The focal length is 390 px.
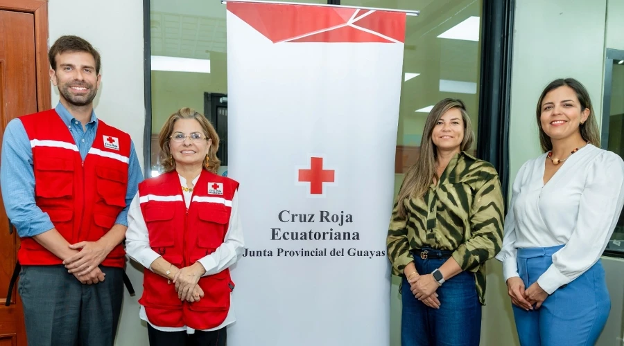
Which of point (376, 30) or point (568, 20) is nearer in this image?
point (376, 30)

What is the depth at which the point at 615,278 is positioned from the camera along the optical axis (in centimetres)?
160

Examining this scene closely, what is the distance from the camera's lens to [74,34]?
1.73 metres

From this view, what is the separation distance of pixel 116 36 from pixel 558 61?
2.22 m

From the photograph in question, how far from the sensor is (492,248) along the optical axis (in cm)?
137

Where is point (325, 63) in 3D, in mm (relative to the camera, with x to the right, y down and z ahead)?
(59, -479, 1720)

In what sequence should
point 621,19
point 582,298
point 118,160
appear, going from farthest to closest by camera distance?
point 621,19
point 118,160
point 582,298

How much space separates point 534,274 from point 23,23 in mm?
2232

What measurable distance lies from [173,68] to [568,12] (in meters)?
2.07

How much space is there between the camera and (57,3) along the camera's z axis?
171 centimetres

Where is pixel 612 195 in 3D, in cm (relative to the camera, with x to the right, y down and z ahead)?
(94, 7, 123)

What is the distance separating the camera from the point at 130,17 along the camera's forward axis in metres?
1.80

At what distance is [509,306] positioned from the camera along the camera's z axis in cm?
208

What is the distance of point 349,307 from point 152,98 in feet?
4.36

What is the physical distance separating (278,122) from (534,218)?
104cm

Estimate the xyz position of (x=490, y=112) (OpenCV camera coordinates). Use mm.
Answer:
(959, -326, 2119)

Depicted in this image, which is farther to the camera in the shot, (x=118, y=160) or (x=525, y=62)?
(x=525, y=62)

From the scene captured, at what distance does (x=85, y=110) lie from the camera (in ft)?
4.79

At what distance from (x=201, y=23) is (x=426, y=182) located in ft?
4.36

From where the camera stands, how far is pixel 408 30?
2.16 meters

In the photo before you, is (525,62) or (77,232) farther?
(525,62)

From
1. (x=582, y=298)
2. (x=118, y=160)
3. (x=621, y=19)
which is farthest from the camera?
(x=621, y=19)

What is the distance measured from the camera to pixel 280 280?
1.71 metres
